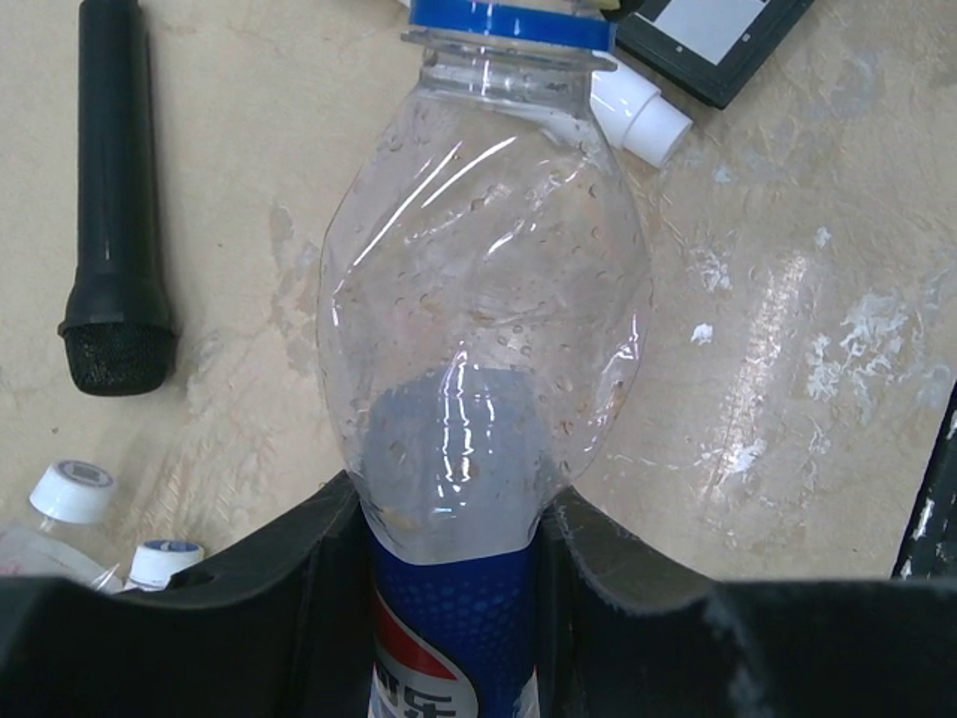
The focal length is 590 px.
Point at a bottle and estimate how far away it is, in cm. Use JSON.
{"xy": [486, 290], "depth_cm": 8.5}
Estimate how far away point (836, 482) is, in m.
0.255
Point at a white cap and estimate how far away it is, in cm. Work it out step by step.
Position in the image: (75, 492)
Endpoints: (42, 476), (104, 507)
Apparent size = √((104 − 42)² + (507 − 476)²) = 69 px
Physical size ≈ 2.9 cm
Distance from the camera = focal length × physical size ÷ apparent size = 590 × 2.9 ÷ 69 = 24.8 cm
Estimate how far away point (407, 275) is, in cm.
8.3
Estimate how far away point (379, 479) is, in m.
0.090
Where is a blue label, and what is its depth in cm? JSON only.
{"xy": [453, 621], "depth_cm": 9.7}
